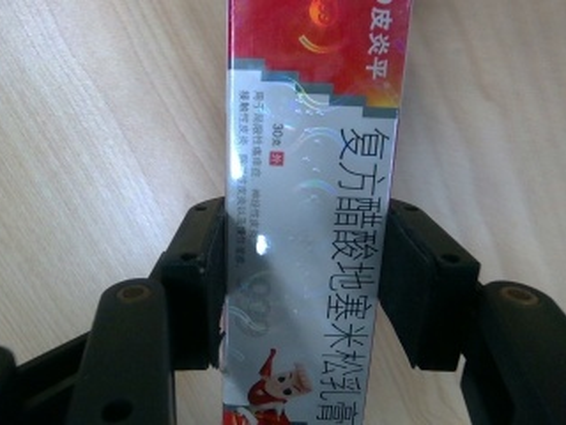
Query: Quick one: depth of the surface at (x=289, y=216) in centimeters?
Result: 8.0
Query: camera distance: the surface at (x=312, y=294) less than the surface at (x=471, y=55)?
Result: yes
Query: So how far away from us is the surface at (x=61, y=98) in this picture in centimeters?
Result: 14.2
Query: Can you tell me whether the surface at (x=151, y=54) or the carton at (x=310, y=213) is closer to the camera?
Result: carton at (x=310, y=213)
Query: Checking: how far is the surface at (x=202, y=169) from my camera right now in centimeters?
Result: 15.4
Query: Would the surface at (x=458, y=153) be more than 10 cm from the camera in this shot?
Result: yes
